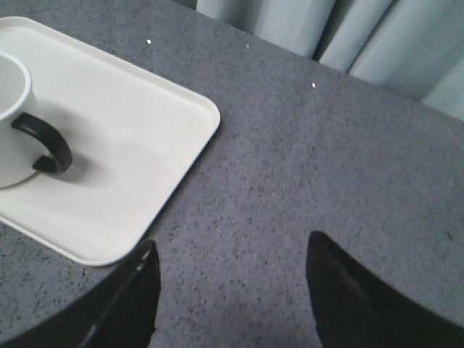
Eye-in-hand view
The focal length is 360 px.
In a left-right flipped copy of this image, is the mug @ [23, 157] to the right or left of the gripper?
right
If you read the photo like a line of Hebrew text, does the handle @ [27, 123] come before or after the middle?
after
